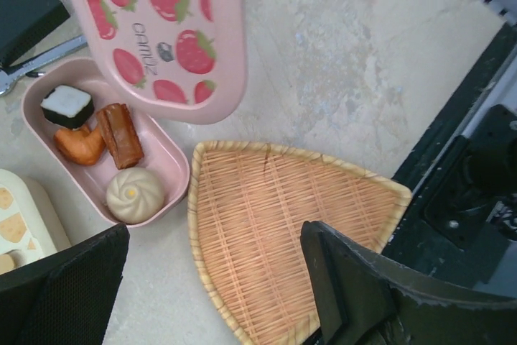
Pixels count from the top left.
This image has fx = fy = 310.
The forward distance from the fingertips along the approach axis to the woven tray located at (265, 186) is 14.4 centimeters.
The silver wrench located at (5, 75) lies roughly 35.1 centimeters from the fingertips.
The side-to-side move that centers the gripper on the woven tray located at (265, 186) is 4.0 centimeters to the right.
